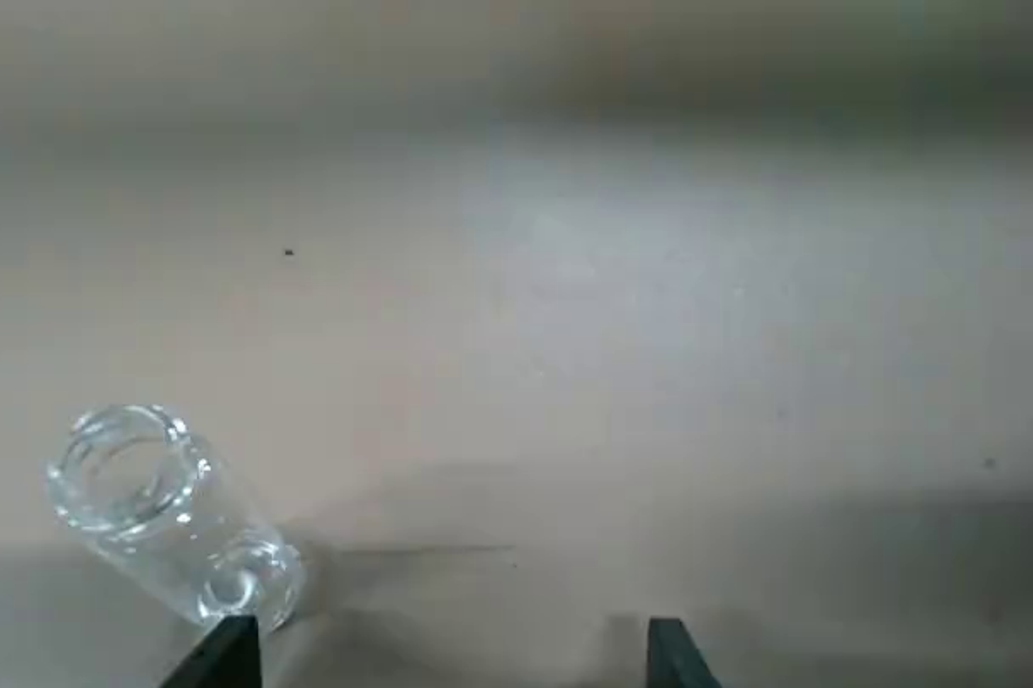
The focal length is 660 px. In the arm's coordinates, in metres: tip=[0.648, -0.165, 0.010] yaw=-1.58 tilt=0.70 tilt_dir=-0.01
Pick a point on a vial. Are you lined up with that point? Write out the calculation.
Vial: pixel (143, 488)
Going straight down, the gripper lands at: (459, 636)
Error right in the image ≈ -0.063 m
Error up in the image ≈ 0.018 m
Image right, in the arm's axes = (cos(yaw), sin(yaw)) = (cos(-1.58), sin(-1.58)) = (-0.009, -1.000)
Image up, in the arm's axes = (-sin(yaw), cos(yaw)) = (1.000, -0.009)
Move = error right · image right + error up · image up = -0.063 · (-0.009, -1.000) + 0.018 · (1.000, -0.009) = (0.019, 0.063) m
Goal = tip + move = (0.648, -0.165) + (0.019, 0.063) = (0.667, -0.102) m
Length of the move = √(0.019² + 0.063²) = 0.066 m
Lined up (within 0.02 m)? 0.066 ≥ 0.02, so no
